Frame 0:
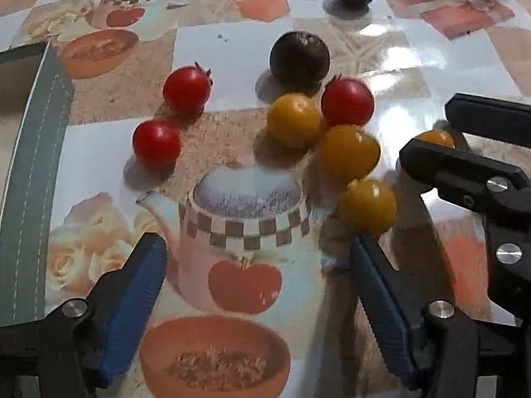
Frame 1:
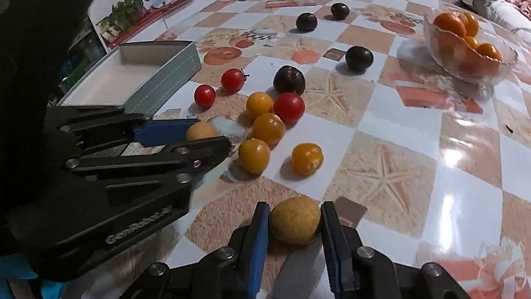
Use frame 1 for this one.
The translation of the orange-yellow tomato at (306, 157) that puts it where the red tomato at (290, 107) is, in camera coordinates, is 1.0 centimetres left, 3.4 centimetres up and 2.3 centimetres forward.
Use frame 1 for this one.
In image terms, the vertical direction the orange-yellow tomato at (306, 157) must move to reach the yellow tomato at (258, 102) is up.
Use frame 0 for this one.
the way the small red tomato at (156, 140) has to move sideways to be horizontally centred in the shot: right.
